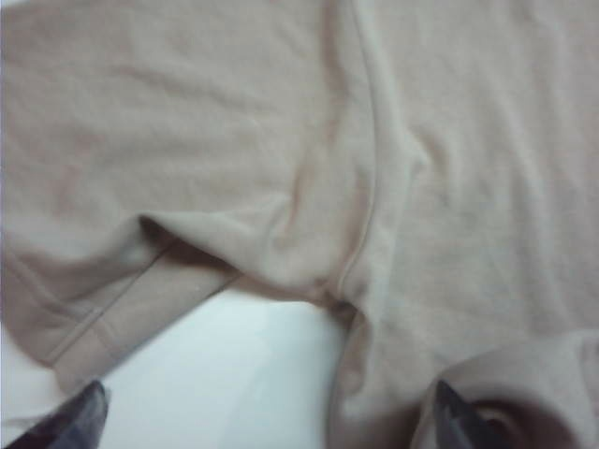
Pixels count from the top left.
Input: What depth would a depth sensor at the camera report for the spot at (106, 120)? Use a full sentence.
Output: In camera coordinates, the spot at (106, 120) has a depth of 192 mm.
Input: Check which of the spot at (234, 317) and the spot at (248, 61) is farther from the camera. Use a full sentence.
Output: Checking the spot at (234, 317) against the spot at (248, 61), the farther from the camera turns out to be the spot at (248, 61).
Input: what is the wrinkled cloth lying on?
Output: a plain white surface
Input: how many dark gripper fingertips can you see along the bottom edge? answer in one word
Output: two
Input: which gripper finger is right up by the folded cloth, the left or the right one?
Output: the right one
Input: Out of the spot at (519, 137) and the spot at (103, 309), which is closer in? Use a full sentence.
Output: Between the spot at (519, 137) and the spot at (103, 309), the one that comes first in depth is the spot at (103, 309).
